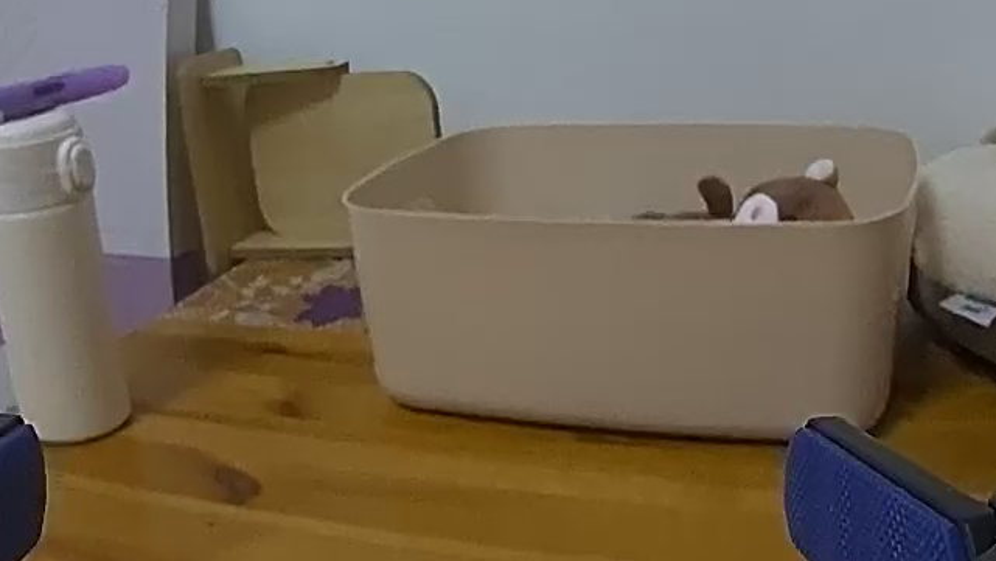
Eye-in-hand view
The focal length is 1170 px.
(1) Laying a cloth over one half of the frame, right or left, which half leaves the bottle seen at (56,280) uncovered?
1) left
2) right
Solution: 2) right
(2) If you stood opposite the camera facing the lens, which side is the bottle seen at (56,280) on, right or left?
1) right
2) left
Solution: 1) right
